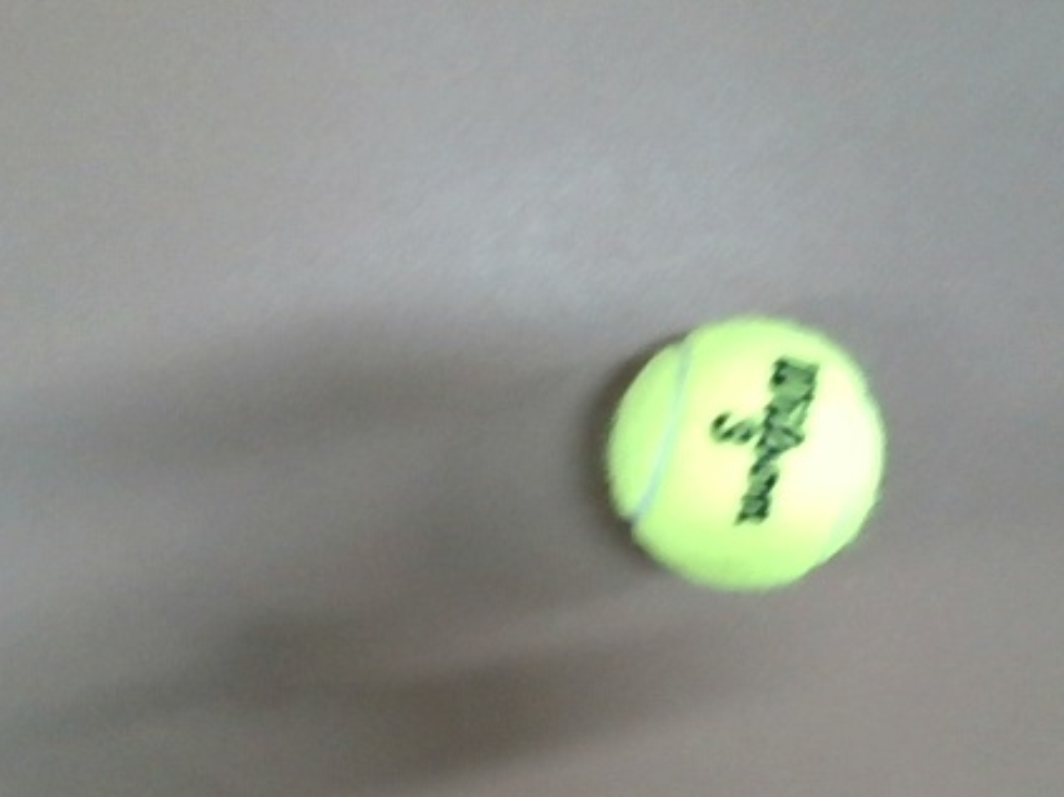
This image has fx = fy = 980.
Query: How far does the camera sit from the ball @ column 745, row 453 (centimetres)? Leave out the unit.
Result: 23
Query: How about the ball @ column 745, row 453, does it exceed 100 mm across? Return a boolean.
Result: False
